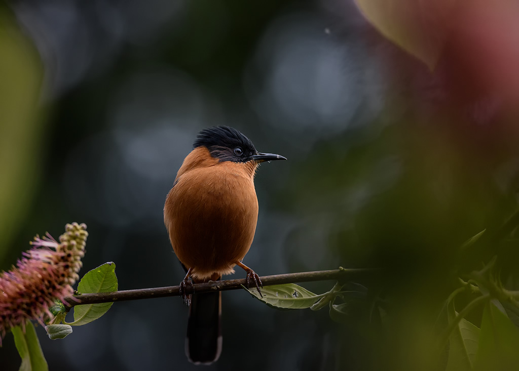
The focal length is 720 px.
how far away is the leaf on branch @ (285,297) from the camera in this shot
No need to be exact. Approximately 0.45 meters.
